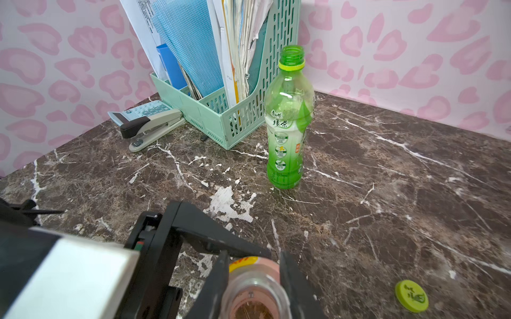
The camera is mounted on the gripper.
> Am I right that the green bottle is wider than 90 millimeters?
No
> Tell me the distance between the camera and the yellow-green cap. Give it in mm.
219 millimeters or so.
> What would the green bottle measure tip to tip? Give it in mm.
212 millimeters, roughly.
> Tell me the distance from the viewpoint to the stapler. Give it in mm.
I'd estimate 442 millimeters.
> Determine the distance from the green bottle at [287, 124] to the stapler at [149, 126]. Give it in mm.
Somewhere around 369 millimeters.
